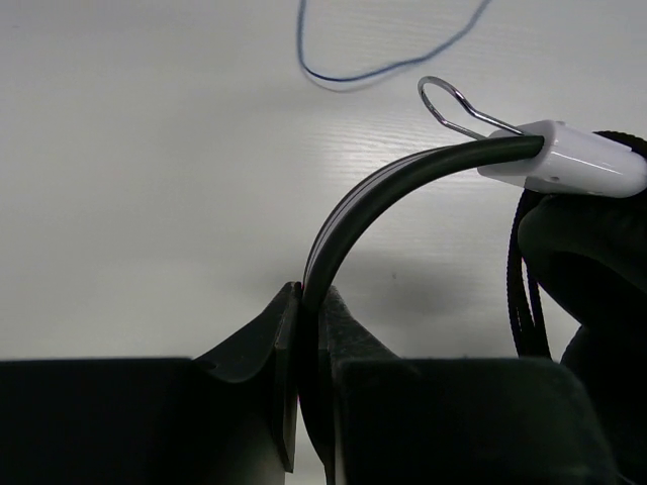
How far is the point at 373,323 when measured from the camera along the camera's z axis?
0.935ft

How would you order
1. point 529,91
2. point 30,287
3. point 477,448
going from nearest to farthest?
point 477,448
point 30,287
point 529,91

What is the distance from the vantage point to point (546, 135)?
0.369 ft

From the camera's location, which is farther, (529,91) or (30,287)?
(529,91)

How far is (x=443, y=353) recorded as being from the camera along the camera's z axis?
28.9cm

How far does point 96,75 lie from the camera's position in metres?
0.273

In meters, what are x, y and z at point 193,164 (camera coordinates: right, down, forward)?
(-0.093, -0.059, 0.277)

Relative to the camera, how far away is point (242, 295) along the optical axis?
10.93 inches

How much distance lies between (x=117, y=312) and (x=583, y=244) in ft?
0.893

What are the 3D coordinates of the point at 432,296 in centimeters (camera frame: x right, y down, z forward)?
(7.7, 3.5, 28.9)

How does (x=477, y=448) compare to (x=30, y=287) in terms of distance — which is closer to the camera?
(x=477, y=448)

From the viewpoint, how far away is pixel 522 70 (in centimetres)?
30.0

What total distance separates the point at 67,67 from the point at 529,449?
341 mm

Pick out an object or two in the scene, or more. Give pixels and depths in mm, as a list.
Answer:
- black-and-white headband (364, 207): 112 mm

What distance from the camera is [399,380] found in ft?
0.107

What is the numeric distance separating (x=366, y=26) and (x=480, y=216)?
0.164 metres

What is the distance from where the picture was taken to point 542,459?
0.094 feet

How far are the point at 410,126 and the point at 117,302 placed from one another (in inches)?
9.56
